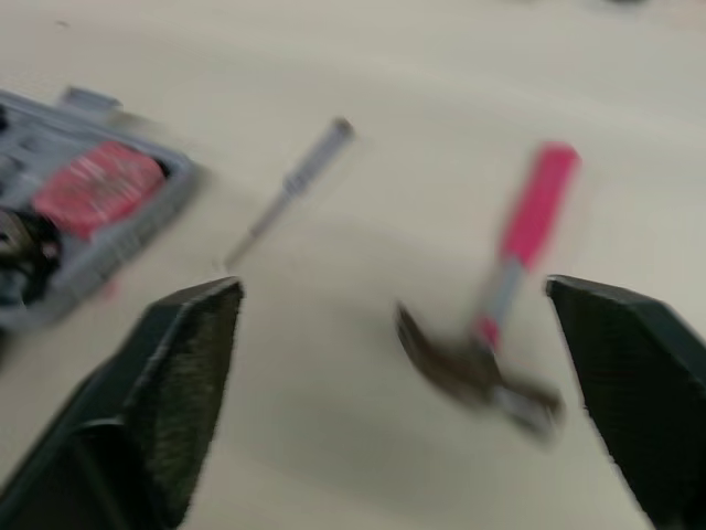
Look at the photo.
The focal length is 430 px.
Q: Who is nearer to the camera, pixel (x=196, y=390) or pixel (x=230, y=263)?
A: pixel (x=196, y=390)
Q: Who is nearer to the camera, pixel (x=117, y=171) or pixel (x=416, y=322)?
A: pixel (x=416, y=322)
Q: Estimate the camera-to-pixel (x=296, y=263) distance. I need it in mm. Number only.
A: 211
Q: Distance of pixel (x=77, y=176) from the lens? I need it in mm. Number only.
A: 235
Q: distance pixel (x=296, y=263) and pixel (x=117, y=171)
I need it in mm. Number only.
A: 118
